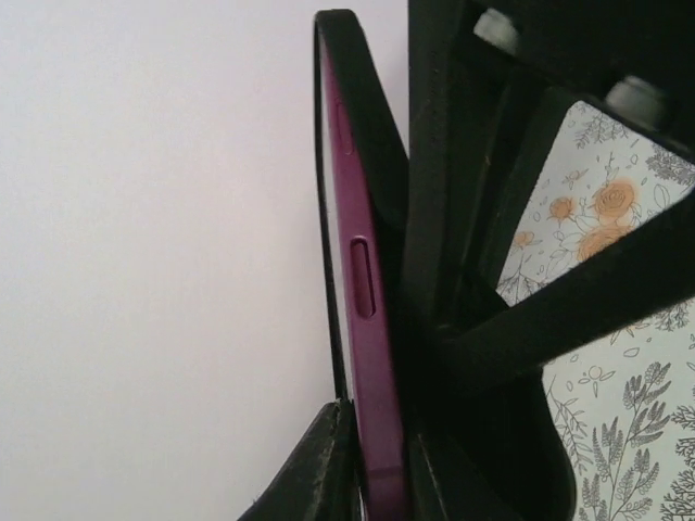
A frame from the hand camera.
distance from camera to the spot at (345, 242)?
About 0.093 m
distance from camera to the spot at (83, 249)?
About 0.298 m
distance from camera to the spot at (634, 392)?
About 0.260 m
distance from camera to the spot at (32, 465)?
About 0.312 m
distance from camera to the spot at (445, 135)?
About 0.073 m
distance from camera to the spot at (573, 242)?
About 0.333 m
